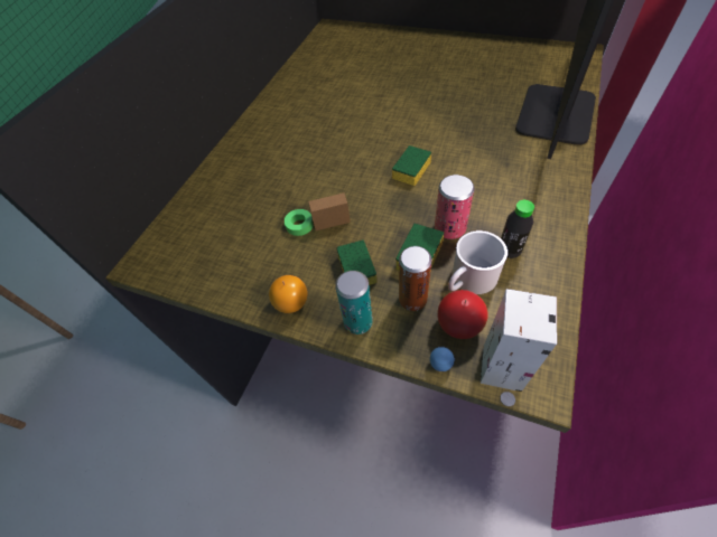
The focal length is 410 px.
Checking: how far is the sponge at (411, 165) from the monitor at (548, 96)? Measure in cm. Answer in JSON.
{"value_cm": 45.8}
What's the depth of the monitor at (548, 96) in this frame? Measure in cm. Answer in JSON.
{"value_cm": 108.7}
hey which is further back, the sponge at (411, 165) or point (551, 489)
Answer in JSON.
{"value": "point (551, 489)"}
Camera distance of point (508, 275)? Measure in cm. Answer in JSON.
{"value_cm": 79.3}
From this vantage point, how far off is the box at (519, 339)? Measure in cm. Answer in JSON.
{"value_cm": 53.0}
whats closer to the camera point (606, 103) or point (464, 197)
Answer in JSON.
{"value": "point (464, 197)"}
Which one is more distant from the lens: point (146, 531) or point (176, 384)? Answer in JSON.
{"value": "point (176, 384)"}
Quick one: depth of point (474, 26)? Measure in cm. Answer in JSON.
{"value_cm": 131.1}
